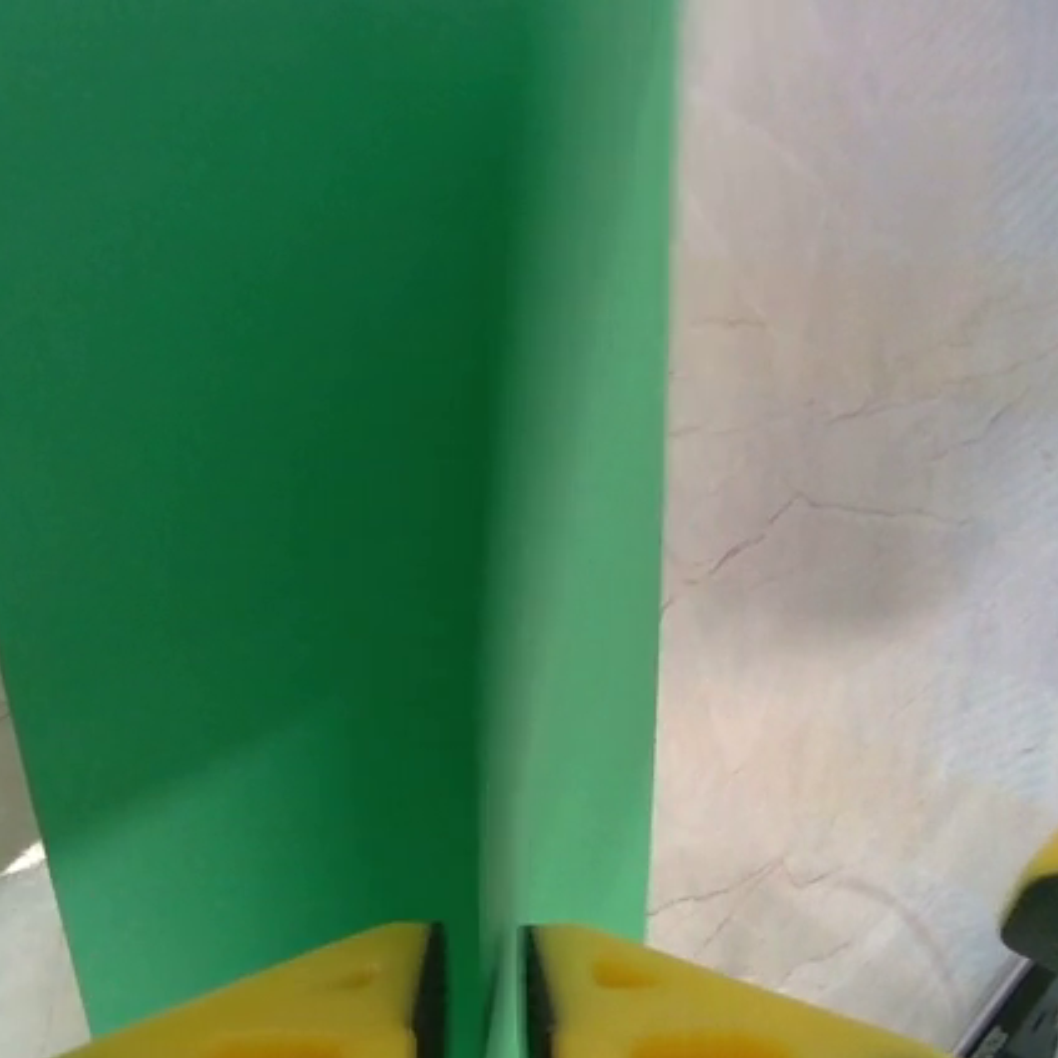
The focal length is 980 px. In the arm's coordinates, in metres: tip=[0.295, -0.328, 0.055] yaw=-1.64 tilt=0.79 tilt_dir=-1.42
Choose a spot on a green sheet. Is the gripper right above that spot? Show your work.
Green sheet: pixel (285, 285)
Where the gripper would land: (268, 833)
Gap right in the picture ≈ 0.007 m
Gap up in the picture ≈ 0.063 m
Picture right, in the arm's axes = (cos(yaw), sin(yaw)) = (cos(-1.64), sin(-1.64)) = (-0.069, -0.998)
Picture up, in the arm's axes = (-sin(yaw), cos(yaw)) = (0.998, -0.069)
Move = gap right × picture right + gap up × picture up = 0.007 × (-0.069, -0.998) + 0.063 × (0.998, -0.069) = (0.062, -0.011) m
New position = tip + move = (0.295, -0.328) + (0.062, -0.011) = (0.357, -0.339) m
Length of the move = √(0.062² + (-0.011)²) = 0.063 m
Lined up (within 0.02 m)? 0.063 ≥ 0.02, so no
